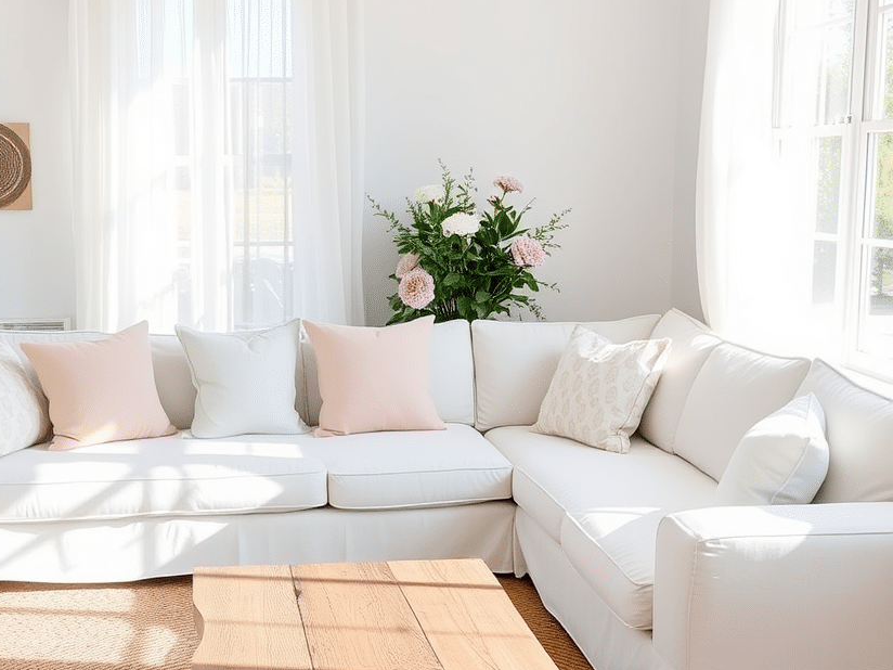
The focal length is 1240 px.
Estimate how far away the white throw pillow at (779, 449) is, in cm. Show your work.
Endpoints: (725, 469), (828, 469)
True span ≈ 25.6 cm
Span in the image = 828 − 725 = 103 px
Distance from the camera = focal length × true span / span in the image = 1240 × 25.6 / 103 = 308.2 cm
